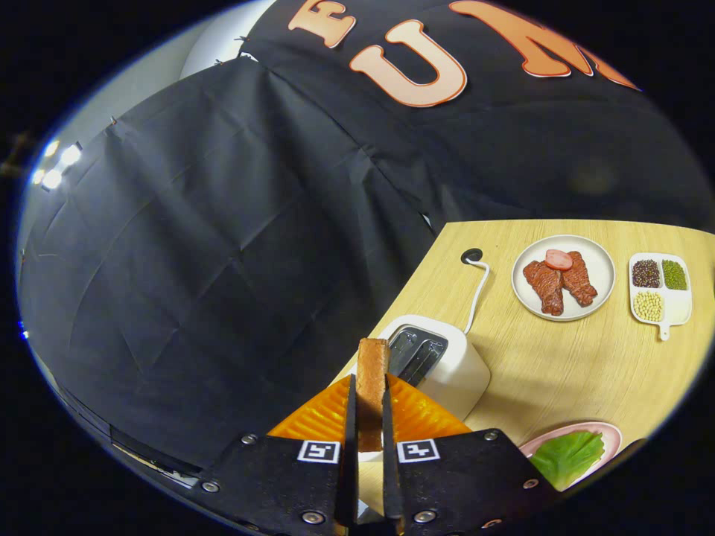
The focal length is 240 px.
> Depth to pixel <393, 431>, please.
Estimated at 7.4 cm.
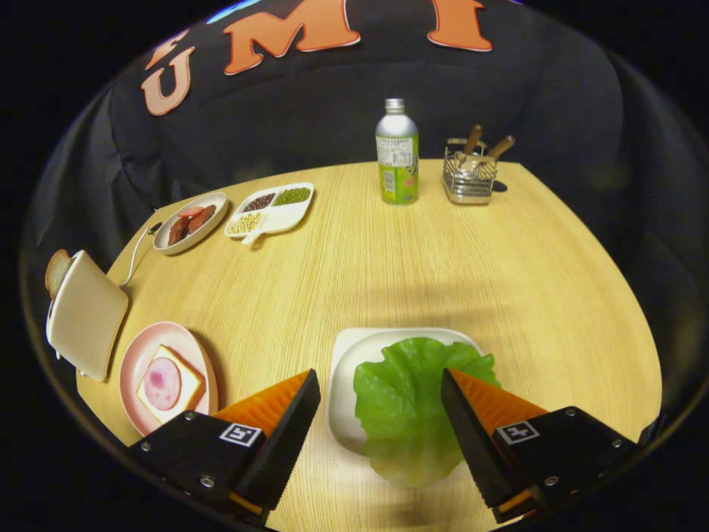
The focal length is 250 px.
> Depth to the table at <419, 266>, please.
Estimated at 30.2 cm.
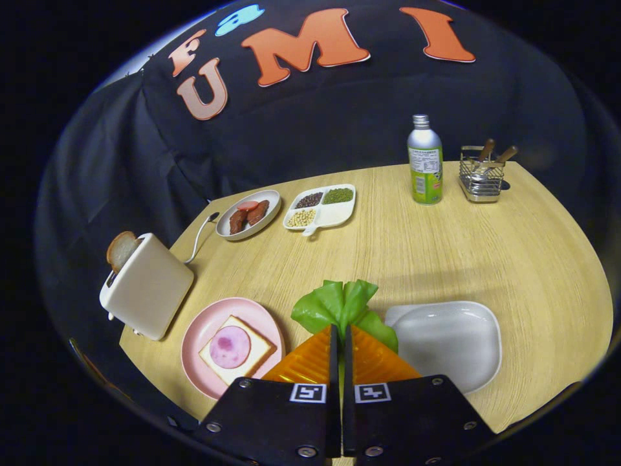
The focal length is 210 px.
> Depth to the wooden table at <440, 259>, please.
Estimated at 27.9 cm.
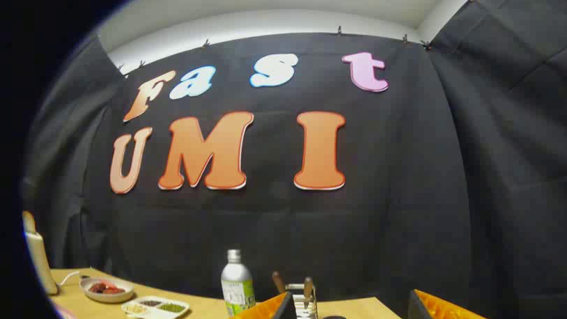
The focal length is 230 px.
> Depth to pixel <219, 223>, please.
Estimated at 74.1 cm.
